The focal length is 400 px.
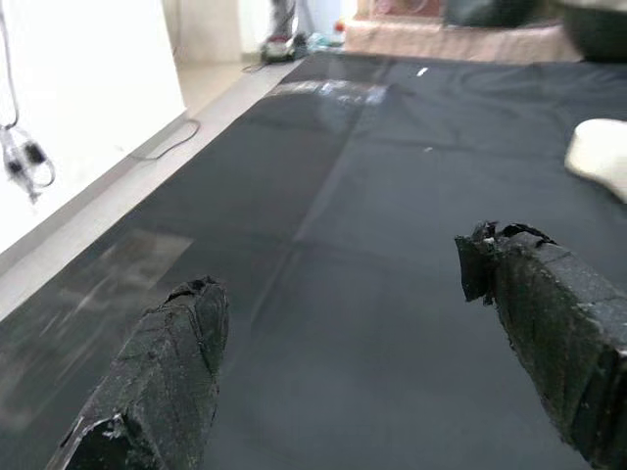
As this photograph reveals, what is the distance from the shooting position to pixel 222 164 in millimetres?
378

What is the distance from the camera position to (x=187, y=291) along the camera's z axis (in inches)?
3.47

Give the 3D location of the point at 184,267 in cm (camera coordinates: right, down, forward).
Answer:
(-8.7, 2.5, 26.4)

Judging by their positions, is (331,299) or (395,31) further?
(395,31)

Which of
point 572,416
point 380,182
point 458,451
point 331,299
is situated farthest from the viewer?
point 380,182

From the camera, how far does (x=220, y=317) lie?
9.3cm

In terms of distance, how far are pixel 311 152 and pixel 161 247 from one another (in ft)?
0.595

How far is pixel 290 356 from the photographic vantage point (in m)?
0.209

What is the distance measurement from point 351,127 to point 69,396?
35.8 cm

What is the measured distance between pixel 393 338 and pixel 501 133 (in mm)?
318

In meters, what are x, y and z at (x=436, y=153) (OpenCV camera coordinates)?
(0.122, -0.077, 0.397)

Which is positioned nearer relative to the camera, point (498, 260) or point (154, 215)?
point (498, 260)

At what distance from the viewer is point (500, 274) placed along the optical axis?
9.0cm

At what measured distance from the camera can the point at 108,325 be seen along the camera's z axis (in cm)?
22.5

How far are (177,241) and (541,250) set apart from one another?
251mm

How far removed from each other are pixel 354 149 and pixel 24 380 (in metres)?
0.317

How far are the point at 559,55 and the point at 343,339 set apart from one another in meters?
0.912

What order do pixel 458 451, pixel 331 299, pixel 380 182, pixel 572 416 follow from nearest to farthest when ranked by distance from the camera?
pixel 572 416
pixel 458 451
pixel 331 299
pixel 380 182

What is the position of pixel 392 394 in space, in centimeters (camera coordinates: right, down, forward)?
(3.8, 8.0, 19.3)

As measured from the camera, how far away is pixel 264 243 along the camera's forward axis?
11.18 inches

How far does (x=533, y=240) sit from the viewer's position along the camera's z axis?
8.6 cm

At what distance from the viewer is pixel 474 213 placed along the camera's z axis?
1.034 ft

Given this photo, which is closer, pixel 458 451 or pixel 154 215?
pixel 458 451
